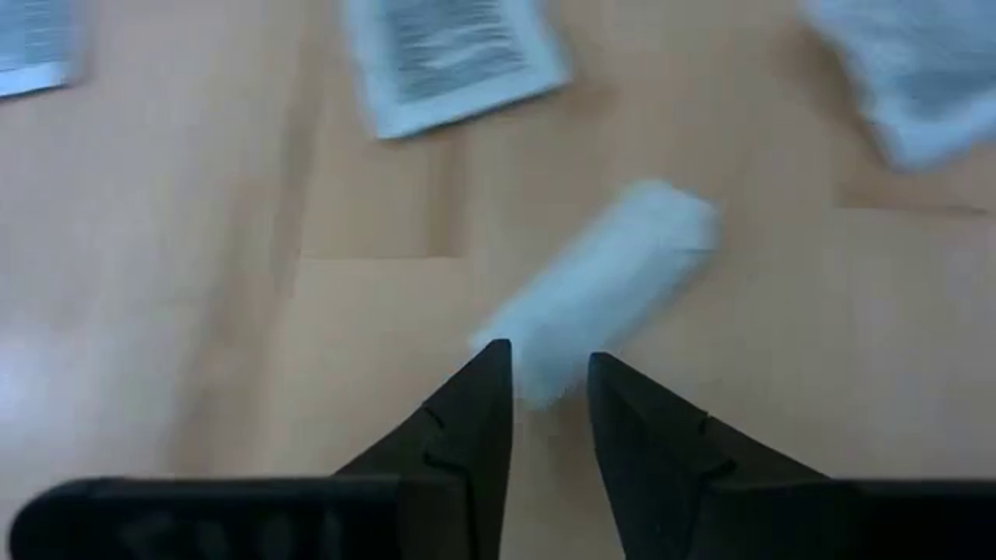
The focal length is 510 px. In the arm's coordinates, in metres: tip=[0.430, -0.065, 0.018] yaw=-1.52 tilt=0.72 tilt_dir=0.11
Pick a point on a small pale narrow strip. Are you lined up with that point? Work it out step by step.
Small pale narrow strip: at (599, 296)
Spot straight below the gripper: (548, 375)
Gap right in the picture ≈ 0.012 m
Gap up in the picture ≈ 0.018 m
Picture right, in the arm's axes = (cos(yaw), sin(yaw)) = (cos(-1.52), sin(-1.52)) = (0.051, -0.999)
Picture up, in the arm's axes = (-sin(yaw), cos(yaw)) = (0.999, 0.051)
Move = gap right × picture right + gap up × picture up = 0.012 × (0.051, -0.999) + 0.018 × (0.999, 0.051) = (0.019, -0.011) m
Goal = tip + move = (0.430, -0.065) + (0.019, -0.011) = (0.449, -0.076) m
Length of the move = √(0.019² + (-0.011)²) = 0.022 m
Lined up (within 0.02 m)? 0.022 ≥ 0.02, so no
